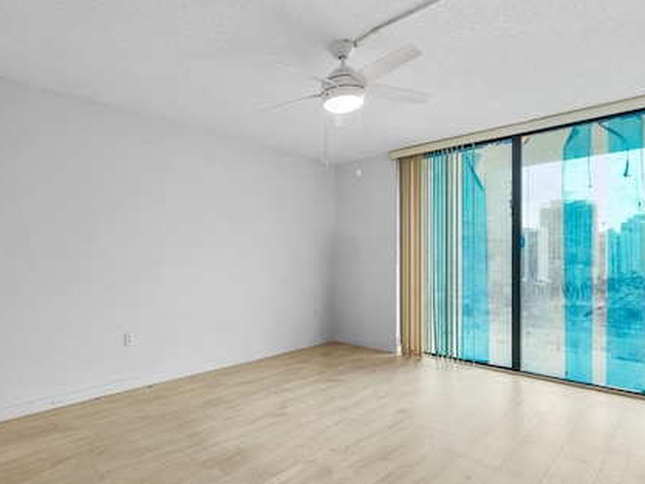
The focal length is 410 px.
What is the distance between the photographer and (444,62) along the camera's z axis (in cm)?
297

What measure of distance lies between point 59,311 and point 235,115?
7.49 ft

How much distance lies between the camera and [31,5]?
2.05m

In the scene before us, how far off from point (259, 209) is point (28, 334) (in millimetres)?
2666

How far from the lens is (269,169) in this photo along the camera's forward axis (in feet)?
16.1

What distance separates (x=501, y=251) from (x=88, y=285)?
401cm

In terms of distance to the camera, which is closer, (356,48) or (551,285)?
(356,48)

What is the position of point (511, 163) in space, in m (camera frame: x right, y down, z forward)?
(1.86, -0.78, 4.55)

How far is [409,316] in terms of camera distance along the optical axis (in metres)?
5.06

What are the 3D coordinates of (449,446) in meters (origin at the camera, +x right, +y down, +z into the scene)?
(0.78, 1.30, 2.67)

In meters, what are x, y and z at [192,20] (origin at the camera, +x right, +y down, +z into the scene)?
(-0.74, -1.24, 2.30)

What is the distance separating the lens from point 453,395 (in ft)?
12.0

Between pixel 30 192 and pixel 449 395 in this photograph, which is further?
pixel 449 395

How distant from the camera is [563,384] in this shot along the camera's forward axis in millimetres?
4069

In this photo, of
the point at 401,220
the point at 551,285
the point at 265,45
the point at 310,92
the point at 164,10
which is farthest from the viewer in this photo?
the point at 401,220

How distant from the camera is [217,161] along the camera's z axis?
4267 mm

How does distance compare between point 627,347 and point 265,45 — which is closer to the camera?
point 265,45

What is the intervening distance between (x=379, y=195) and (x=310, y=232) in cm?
99

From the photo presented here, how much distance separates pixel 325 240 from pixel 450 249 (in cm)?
162

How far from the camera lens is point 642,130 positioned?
3925mm

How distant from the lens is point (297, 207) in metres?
5.26

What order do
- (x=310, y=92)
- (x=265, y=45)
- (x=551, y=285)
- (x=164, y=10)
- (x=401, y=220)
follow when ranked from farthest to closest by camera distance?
1. (x=401, y=220)
2. (x=551, y=285)
3. (x=310, y=92)
4. (x=265, y=45)
5. (x=164, y=10)

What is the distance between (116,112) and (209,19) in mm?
1633
